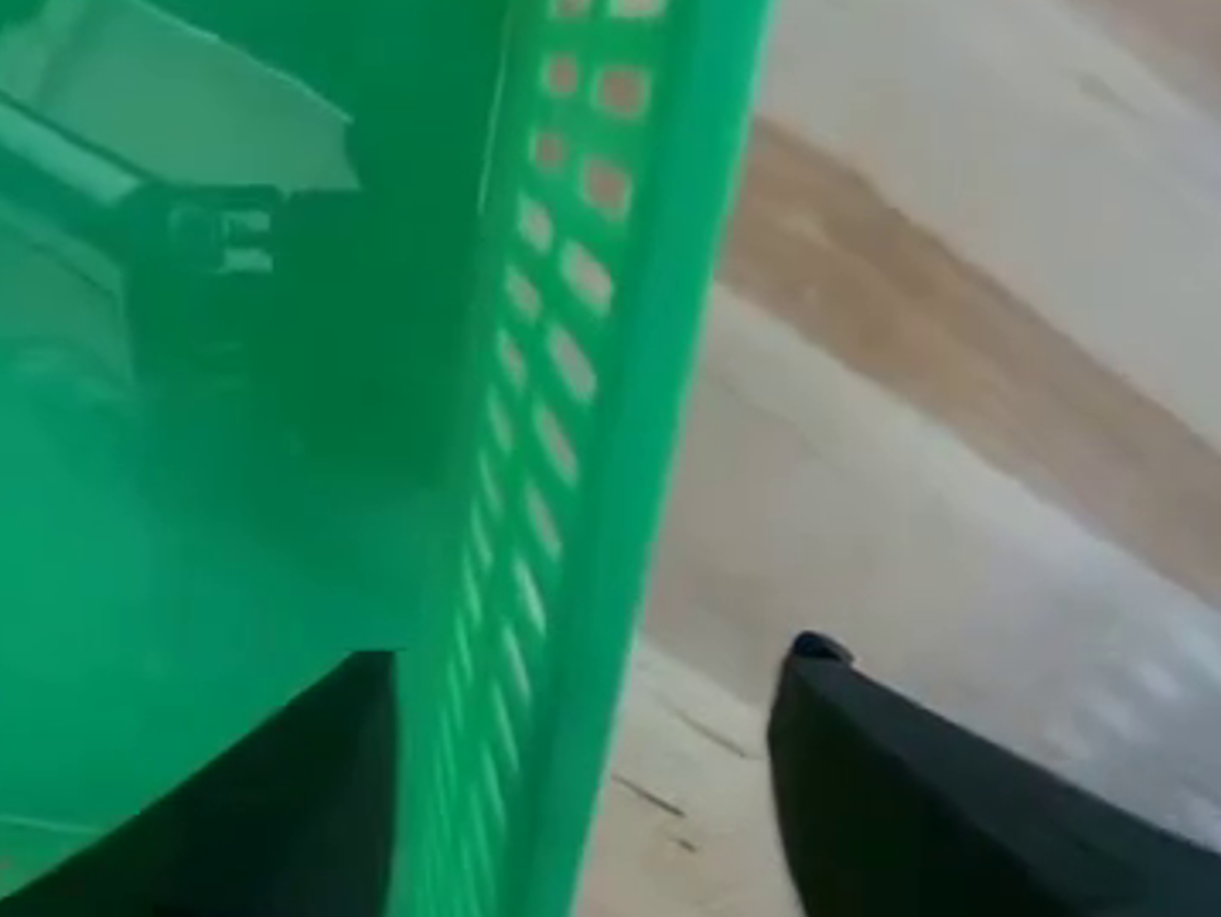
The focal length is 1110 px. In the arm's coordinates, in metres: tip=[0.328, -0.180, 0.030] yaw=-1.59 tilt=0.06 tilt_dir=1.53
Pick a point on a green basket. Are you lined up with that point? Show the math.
Green basket: pixel (46, 264)
Going straight down, the gripper lands at: (595, 544)
Error right in the picture: about -0.067 m
Error up in the picture: about 0.037 m
Picture right, in the arm's axes = (cos(yaw), sin(yaw)) = (cos(-1.59), sin(-1.59)) = (-0.019, -1.000)
Picture up, in the arm's axes = (-sin(yaw), cos(yaw)) = (1.000, -0.019)
Move = error right * picture right + error up * picture up = -0.067 * (-0.019, -1.000) + 0.037 * (1.000, -0.019) = (0.038, 0.066) m
Goal = tip + move = (0.328, -0.180) + (0.038, 0.066) = (0.366, -0.114) m
Length of the move = sqrt(0.038^2 + 0.066^2) = 0.076 m
Lined up (within 0.02 m)? 0.076 >= 0.02, so no
